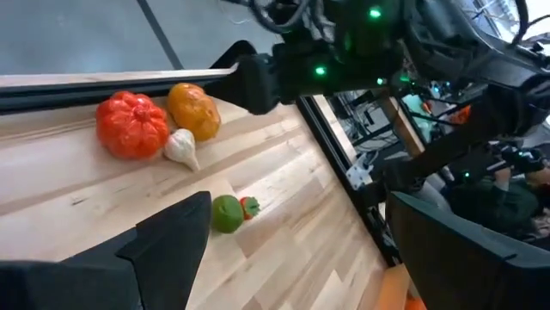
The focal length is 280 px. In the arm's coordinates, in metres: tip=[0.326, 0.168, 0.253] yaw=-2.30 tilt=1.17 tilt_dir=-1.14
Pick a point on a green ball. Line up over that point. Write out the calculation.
Green ball: at (228, 213)
Where the gripper would land: (99, 303)
Gap right in the image ≈ 0.105 m
Gap up in the image ≈ 0.114 m
Image right, in the arm's axes = (cos(yaw), sin(yaw)) = (cos(-2.30), sin(-2.30)) = (-0.666, -0.746)
Image up, in the arm's axes = (-sin(yaw), cos(yaw)) = (0.746, -0.666)
Move = gap right × image right + gap up × image up = 0.105 × (-0.666, -0.746) + 0.114 × (0.746, -0.666) = (0.015, -0.154) m
New position = tip + move = (0.326, 0.168) + (0.015, -0.154) = (0.341, 0.014) m
Distance to move = √(0.015² + (-0.154)²) = 0.155 m
Already lined up (within 0.02 m)? 0.155 ≥ 0.02, so no
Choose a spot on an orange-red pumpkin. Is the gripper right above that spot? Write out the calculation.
Orange-red pumpkin: at (132, 132)
Where the gripper would land: (99, 303)
Gap right in the image ≈ -0.039 m, after correcting for the viewing angle (in raw pixels, the point is right of the landing spot)
Gap up in the image ≈ 0.157 m
Image right, in the arm's axes = (cos(yaw), sin(yaw)) = (cos(-2.30), sin(-2.30)) = (-0.666, -0.746)
Image up, in the arm's axes = (-sin(yaw), cos(yaw)) = (0.746, -0.666)
Move = gap right × image right + gap up × image up = -0.039 × (-0.666, -0.746) + 0.157 × (0.746, -0.666) = (0.143, -0.075) m
New position = tip + move = (0.326, 0.168) + (0.143, -0.075) = (0.469, 0.093) m
Distance to move = √(0.143² + (-0.075)²) = 0.161 m
Lined up (within 0.02 m)? 0.161 ≥ 0.02, so no
